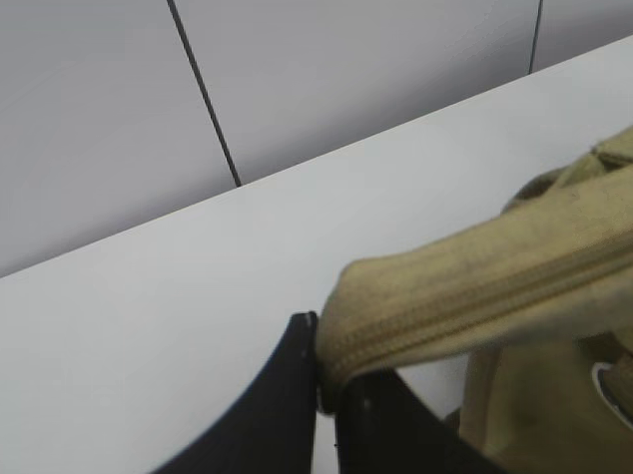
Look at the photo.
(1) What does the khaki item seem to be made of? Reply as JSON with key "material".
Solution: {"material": "fabric"}
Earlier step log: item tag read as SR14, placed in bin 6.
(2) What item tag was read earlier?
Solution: The item tag read earlier was SR14.
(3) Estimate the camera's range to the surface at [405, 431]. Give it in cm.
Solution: 7.2
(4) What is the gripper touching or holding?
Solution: khaki fabric item
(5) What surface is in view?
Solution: plain white flat surface
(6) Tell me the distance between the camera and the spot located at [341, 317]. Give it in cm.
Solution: 9.3
